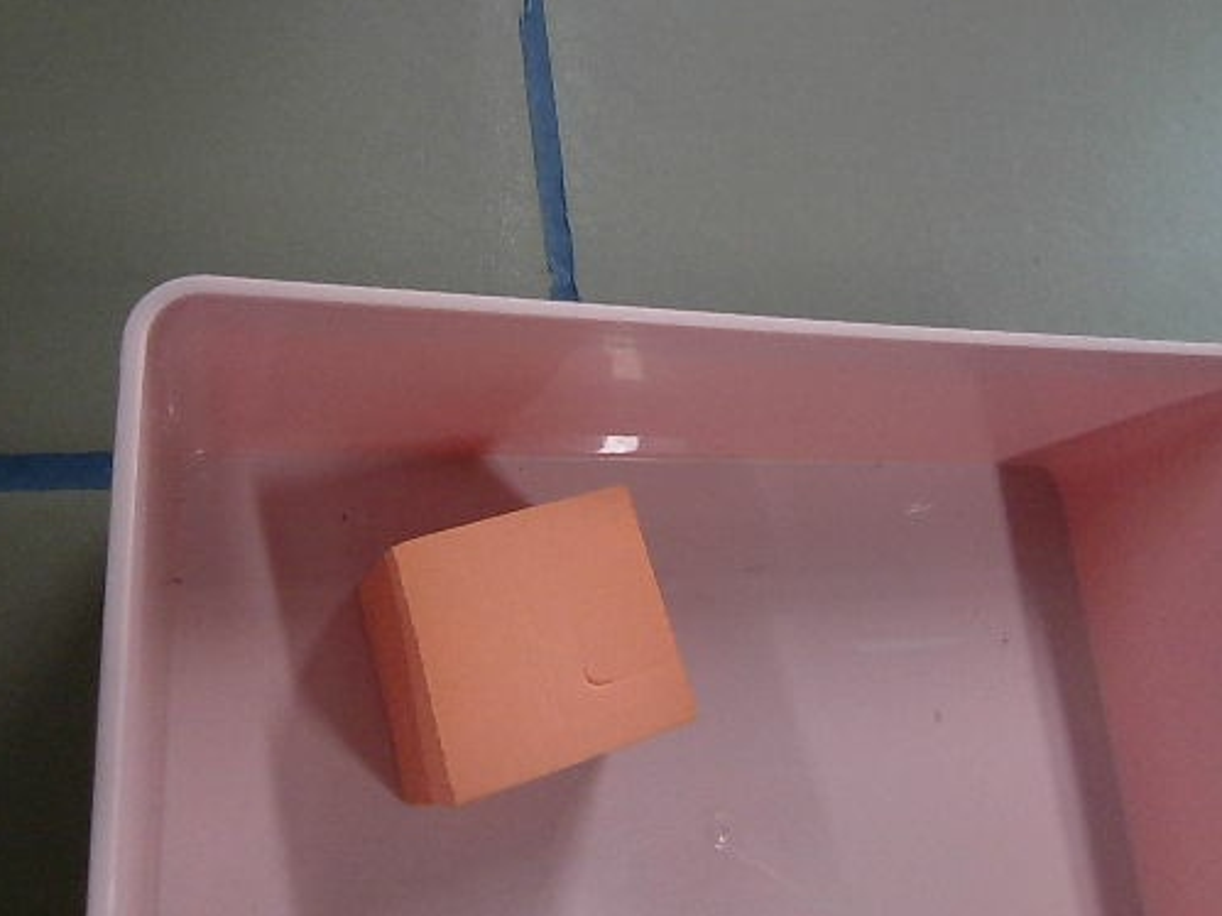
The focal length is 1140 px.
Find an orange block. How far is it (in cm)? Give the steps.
Position in the image: (520, 630)
Edges: (478, 522), (555, 770)
Size in pixels = sqrt((555 - 478)^2 + (770 - 522)^2) = 260 px
Actual size ≈ 6.0 cm
Distance from the camera = focal length * actual size / size in pixels = 1140 * 6.0 / 260 = 26.3 cm
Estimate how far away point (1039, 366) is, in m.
0.321
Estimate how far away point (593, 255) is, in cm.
38.4
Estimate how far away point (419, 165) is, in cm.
37.1
